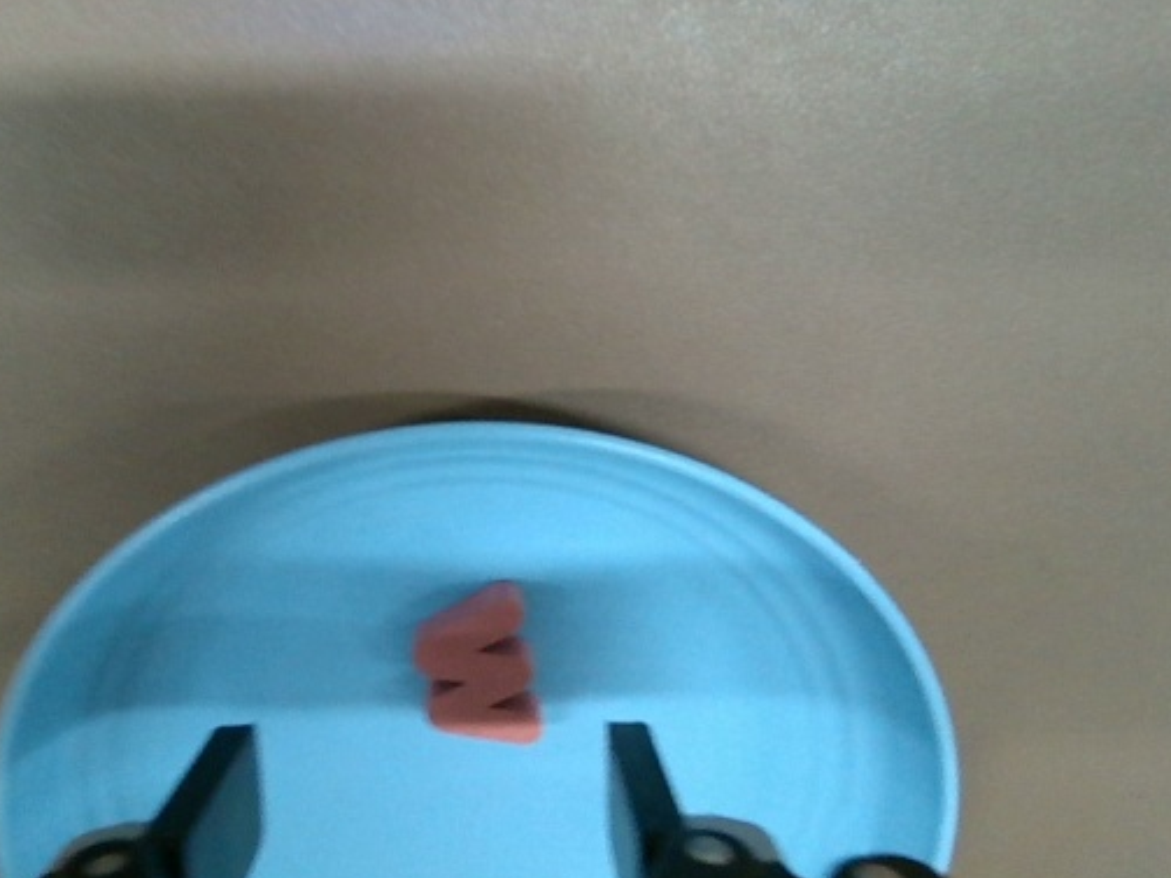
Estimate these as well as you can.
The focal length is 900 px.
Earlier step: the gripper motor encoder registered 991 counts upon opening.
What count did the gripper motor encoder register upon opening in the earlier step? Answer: The gripper motor encoder registered 991 counts.
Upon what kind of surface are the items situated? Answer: The items are situated on a plain, brownish surface.
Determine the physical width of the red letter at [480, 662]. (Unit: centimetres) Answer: 2.2 centimetres.
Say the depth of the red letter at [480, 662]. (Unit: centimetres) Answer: 18.4 centimetres.
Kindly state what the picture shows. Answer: The picture shows a red, letter-shaped object on a blue plate, with two dark gripper fingers positioned above the plate.
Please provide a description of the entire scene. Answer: A blue plate with a raised rim rests on a plain brownish surface, and a small red object shaped like a letter W or M lies on it. The dark fingers of a gripper are visible at the lower edge of the view. Soft shadows fall across both the plate and the surface.
